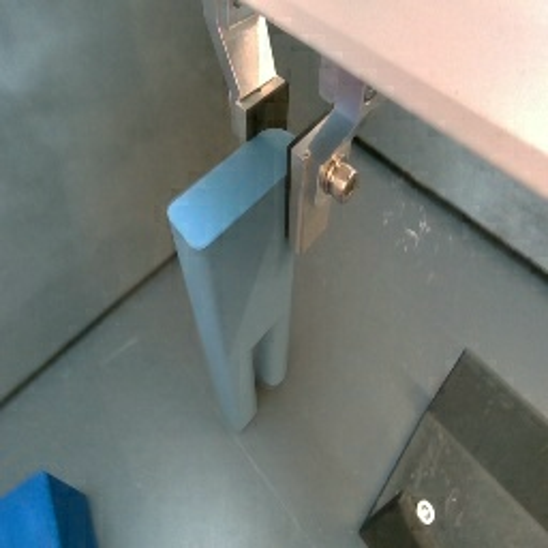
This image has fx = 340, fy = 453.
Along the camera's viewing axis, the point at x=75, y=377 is 24.3 centimetres out.
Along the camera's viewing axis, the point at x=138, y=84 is 26.6 centimetres out.
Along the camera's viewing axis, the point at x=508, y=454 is 20.2 centimetres out.
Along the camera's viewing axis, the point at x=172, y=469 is 21.5 centimetres out.
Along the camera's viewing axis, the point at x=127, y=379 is 24.3 centimetres out.
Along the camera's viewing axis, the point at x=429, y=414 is 22.5 centimetres out.
